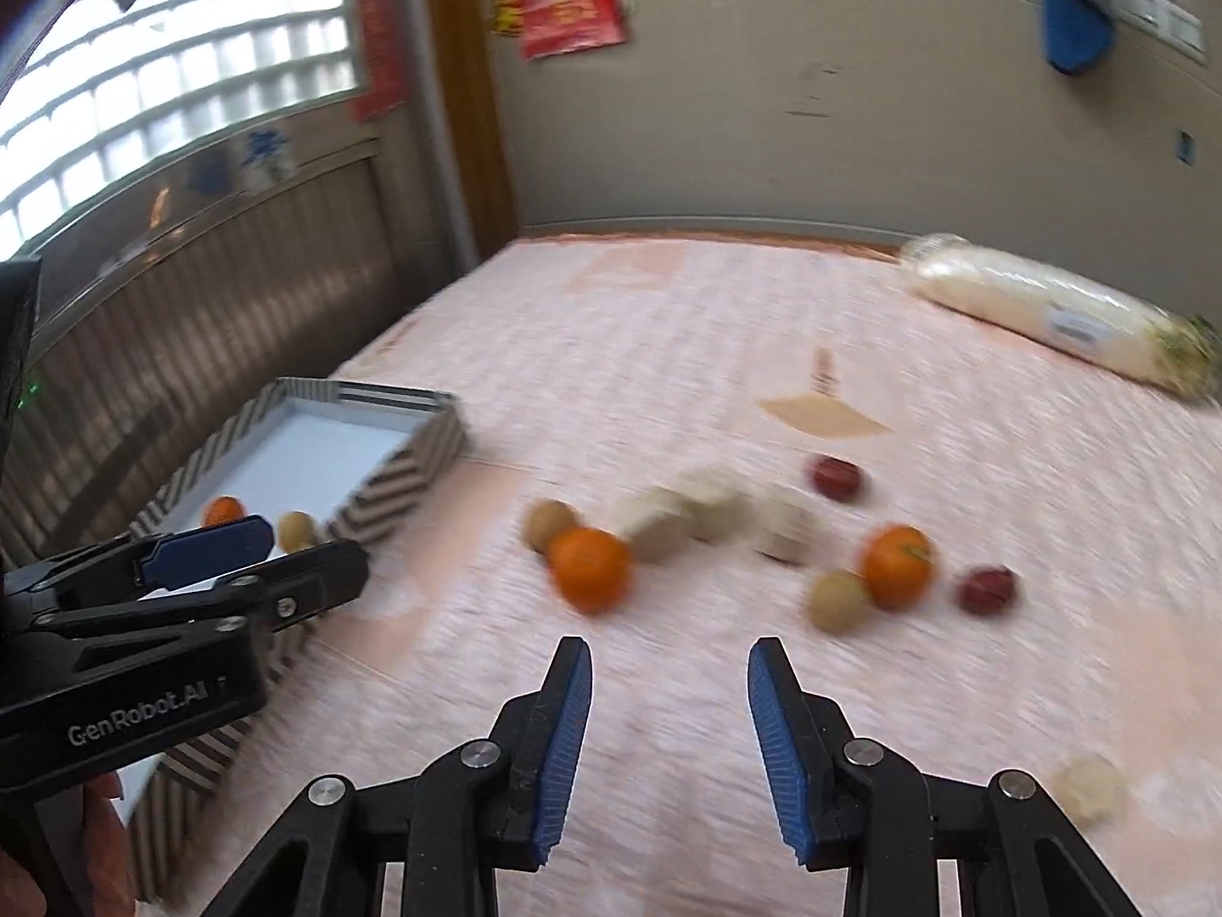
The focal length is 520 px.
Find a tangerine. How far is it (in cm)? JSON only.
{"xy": [588, 560], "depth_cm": 19.7}
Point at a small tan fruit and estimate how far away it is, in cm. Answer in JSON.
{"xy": [551, 518], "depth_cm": 21.9}
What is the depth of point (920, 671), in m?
0.18
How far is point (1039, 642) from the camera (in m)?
0.17
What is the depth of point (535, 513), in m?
0.22
